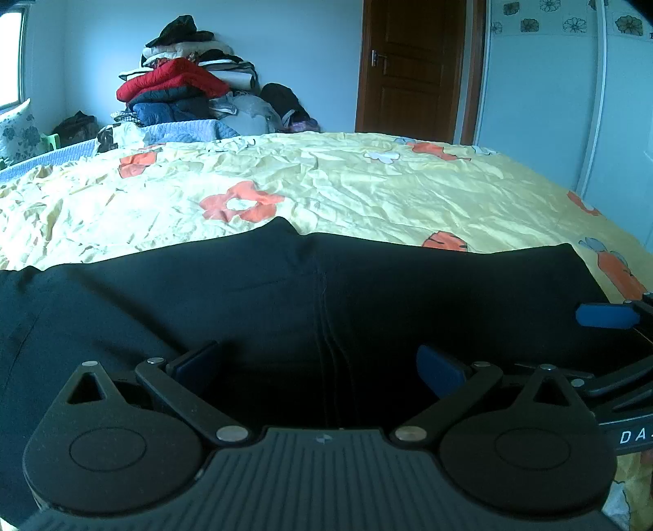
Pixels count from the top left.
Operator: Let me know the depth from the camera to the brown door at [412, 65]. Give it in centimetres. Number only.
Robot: 197.7
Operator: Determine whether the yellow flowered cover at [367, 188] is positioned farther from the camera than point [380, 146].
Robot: no
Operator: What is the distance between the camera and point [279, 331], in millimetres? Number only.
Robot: 154
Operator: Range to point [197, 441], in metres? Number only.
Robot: 0.055
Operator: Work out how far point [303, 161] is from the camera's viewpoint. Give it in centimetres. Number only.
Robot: 44.2
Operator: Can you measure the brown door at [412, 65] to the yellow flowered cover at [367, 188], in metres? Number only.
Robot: 2.372
